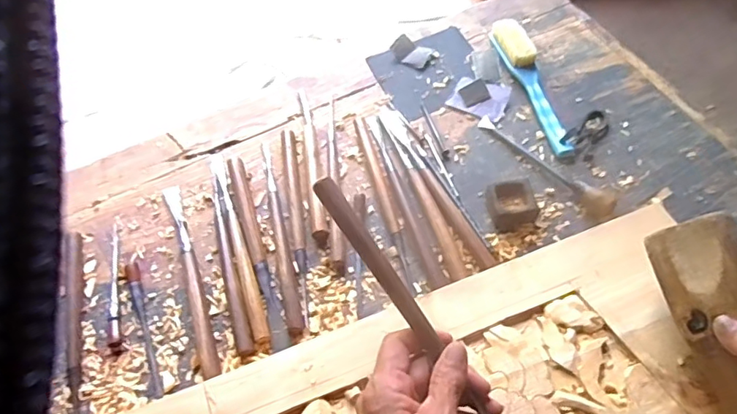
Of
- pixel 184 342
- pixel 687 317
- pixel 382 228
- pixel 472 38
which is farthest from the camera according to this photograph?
pixel 472 38

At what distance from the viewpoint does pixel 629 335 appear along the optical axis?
480mm

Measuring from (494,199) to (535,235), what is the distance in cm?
6.0

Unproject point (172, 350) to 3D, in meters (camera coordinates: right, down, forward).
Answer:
(-0.198, 0.146, 0.552)

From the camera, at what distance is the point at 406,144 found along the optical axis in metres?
0.67

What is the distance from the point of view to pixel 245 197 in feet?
2.05

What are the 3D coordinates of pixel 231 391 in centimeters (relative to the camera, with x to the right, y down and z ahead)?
(-11.8, 15.9, 46.9)

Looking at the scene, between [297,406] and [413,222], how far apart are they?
0.24m

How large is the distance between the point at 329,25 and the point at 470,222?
3.759ft

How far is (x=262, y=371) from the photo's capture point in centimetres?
48.0

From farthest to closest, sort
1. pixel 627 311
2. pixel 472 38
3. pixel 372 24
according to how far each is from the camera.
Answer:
pixel 372 24 > pixel 472 38 > pixel 627 311

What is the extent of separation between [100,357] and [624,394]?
1.631 ft

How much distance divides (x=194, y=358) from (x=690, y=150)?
612mm

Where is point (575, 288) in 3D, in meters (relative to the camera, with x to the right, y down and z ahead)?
(0.194, 0.076, 0.508)

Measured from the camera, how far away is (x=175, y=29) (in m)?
1.57

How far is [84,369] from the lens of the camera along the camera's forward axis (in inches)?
21.42

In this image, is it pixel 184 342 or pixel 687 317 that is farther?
pixel 184 342

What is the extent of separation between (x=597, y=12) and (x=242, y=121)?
1180 mm

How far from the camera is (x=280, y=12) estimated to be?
1.66m

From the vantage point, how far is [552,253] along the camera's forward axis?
53.1cm

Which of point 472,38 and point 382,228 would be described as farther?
point 472,38

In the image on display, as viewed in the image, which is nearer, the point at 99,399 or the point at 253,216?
the point at 99,399

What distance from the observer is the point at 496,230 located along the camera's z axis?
610 mm
